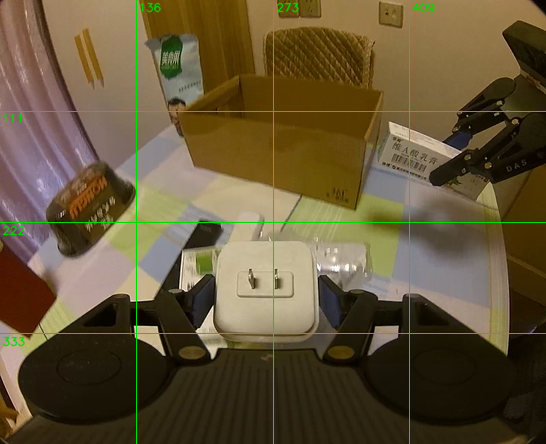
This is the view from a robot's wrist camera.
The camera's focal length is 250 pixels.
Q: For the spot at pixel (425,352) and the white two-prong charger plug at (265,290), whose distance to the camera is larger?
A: the white two-prong charger plug at (265,290)
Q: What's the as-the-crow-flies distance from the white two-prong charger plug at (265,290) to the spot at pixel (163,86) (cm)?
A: 57.6 centimetres
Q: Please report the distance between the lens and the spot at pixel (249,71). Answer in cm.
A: 95.0 centimetres
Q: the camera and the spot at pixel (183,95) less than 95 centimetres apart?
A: yes
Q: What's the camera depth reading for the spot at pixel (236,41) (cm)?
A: 80.3 centimetres
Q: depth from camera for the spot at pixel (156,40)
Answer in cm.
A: 44.0 centimetres
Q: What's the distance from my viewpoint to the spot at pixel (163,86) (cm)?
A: 51.5 centimetres
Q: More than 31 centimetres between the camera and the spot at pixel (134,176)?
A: yes
